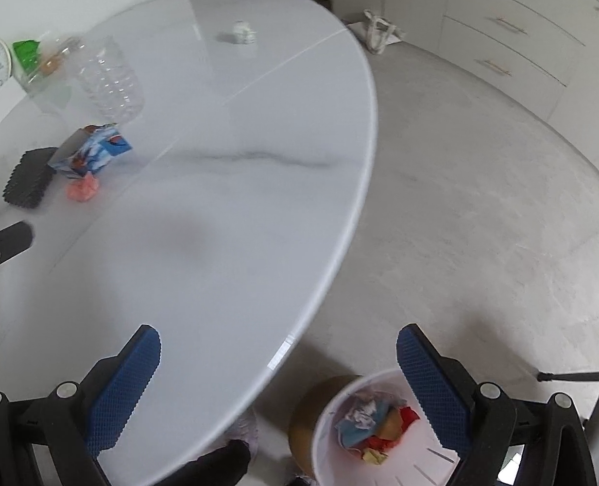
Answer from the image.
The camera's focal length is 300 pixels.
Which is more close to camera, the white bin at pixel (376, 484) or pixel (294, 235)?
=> pixel (294, 235)
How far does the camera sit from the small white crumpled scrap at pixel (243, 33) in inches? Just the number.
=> 14.1
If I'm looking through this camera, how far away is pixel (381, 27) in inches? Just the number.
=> 58.8
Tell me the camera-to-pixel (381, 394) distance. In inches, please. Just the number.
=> 21.2
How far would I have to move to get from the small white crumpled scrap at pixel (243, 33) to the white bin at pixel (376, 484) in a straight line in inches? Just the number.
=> 30.3
